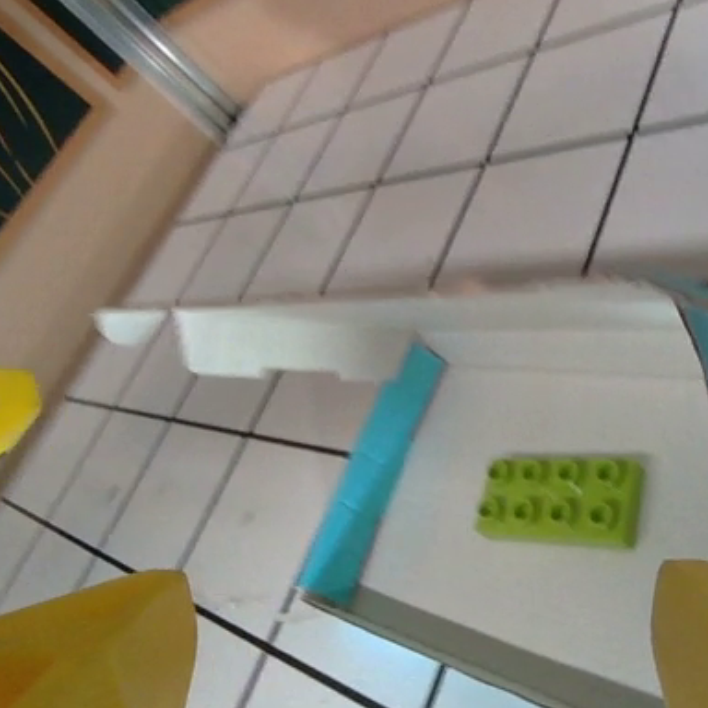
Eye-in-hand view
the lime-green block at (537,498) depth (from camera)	28.5 centimetres
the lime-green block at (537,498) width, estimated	3.2 centimetres
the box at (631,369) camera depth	29.9 centimetres
